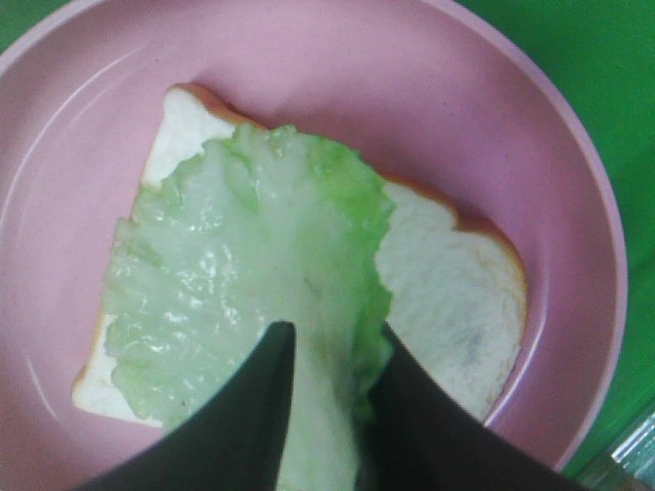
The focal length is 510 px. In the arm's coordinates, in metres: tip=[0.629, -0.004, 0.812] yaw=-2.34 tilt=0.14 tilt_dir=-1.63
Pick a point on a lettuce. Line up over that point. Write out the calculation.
Lettuce: at (247, 257)
Where the gripper would land: (307, 274)
Offset right in the picture ≈ -0.019 m
Offset up in the picture ≈ 0.022 m
Picture right, in the arm's axes = (cos(yaw), sin(yaw)) = (cos(-2.34), sin(-2.34)) = (-0.696, -0.718)
Picture up, in the arm's axes = (-sin(yaw), cos(yaw)) = (0.718, -0.696)
Move = offset right × picture right + offset up × picture up = -0.019 × (-0.696, -0.718) + 0.022 × (0.718, -0.696) = (0.029, -0.002) m
Goal = tip + move = (0.629, -0.004) + (0.029, -0.002) = (0.658, -0.006) m
Length of the move = √(0.029² + (-0.002)²) = 0.029 m
Lined up to begin with (within 0.02 m)? 0.029 ≥ 0.02, so no
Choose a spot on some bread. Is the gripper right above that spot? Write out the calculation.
Bread: at (450, 297)
Where the gripper would land: (307, 274)
Offset right in the picture ≈ 0.042 m
Offset up in the picture ≈ 0.001 m
Picture right, in the arm's axes = (cos(yaw), sin(yaw)) = (cos(-2.34), sin(-2.34)) = (-0.696, -0.718)
Picture up, in the arm's axes = (-sin(yaw), cos(yaw)) = (0.718, -0.696)
Move = offset right × picture right + offset up × picture up = 0.042 × (-0.696, -0.718) + 0.001 × (0.718, -0.696) = (-0.029, -0.031) m
Goal = tip + move = (0.629, -0.004) + (-0.029, -0.031) = (0.600, -0.035) m
Length of the move = √((-0.029)² + (-0.031)²) = 0.042 m
Lined up (within 0.02 m)? 0.042 ≥ 0.02, so no
